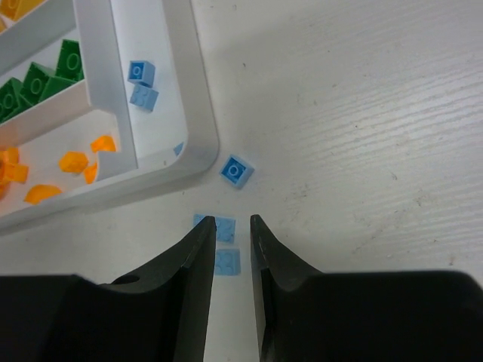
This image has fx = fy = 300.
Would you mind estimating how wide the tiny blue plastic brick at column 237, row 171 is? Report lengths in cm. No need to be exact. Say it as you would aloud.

Two centimetres.

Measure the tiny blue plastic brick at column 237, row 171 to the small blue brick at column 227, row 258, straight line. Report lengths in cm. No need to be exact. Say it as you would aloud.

Six centimetres.

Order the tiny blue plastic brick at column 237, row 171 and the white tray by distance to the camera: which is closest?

The tiny blue plastic brick.

